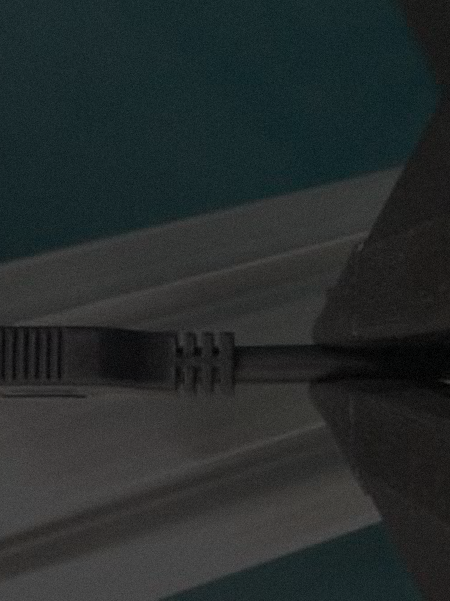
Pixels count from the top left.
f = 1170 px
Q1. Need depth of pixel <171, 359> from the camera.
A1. The camera is separated from pixel <171, 359> by 0.155 m.

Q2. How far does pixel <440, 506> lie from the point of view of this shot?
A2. The estimated depth of pixel <440, 506> from the camera is 0.098 m.

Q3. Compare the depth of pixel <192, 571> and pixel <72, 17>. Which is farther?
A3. As for pixel <192, 571> and pixel <72, 17>, the farther away is pixel <72, 17>.

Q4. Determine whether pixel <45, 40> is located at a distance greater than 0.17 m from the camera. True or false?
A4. true

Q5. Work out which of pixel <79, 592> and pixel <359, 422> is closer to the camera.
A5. Of pixel <79, 592> and pixel <359, 422>, the shallower in depth is pixel <359, 422>.

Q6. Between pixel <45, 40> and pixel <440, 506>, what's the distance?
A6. Measured point to point, pixel <45, 40> and pixel <440, 506> are 0.156 m apart.

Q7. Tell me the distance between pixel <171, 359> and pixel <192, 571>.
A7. The 3D distance between pixel <171, 359> and pixel <192, 571> comes to 0.055 m.

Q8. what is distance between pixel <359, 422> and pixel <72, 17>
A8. Pixel <359, 422> and pixel <72, 17> sit about 0.130 m from each other.

